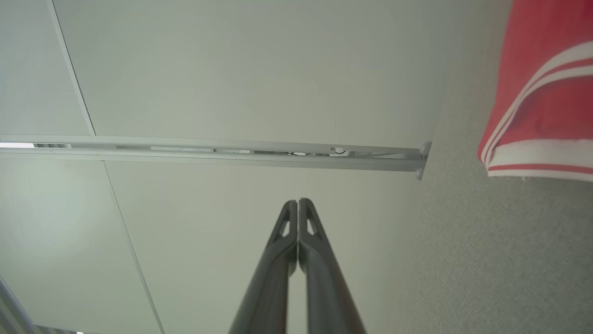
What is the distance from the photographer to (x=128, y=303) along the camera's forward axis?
3.244 ft

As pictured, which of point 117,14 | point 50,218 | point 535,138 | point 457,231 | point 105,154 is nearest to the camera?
point 535,138

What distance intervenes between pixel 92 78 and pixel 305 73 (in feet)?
1.982

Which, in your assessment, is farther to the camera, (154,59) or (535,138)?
(154,59)

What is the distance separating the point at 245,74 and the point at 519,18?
1.890 feet

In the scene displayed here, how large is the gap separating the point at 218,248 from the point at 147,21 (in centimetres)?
71.9

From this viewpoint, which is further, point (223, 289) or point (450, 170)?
point (223, 289)

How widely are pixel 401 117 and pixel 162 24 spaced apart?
0.666 metres

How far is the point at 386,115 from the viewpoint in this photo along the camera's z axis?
624 mm

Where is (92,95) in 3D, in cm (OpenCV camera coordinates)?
(-59.9, -26.2, 65.1)

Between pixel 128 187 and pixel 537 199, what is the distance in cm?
97.5

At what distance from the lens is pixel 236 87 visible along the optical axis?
2.029 ft

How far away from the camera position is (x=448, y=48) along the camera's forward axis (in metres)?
0.543

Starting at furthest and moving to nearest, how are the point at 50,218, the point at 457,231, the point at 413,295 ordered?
the point at 50,218, the point at 413,295, the point at 457,231

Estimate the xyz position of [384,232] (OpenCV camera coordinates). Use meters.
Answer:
(0.294, 0.157, 0.767)

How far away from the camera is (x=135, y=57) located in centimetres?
60.1

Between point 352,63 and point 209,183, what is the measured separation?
0.545 metres

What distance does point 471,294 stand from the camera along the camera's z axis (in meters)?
0.236

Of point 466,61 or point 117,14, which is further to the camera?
point 117,14

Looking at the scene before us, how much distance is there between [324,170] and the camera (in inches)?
27.51

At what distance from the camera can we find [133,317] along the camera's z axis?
1001mm

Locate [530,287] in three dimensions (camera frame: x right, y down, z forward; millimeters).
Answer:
(182, 80, 170)

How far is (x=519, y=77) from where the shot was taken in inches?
5.08
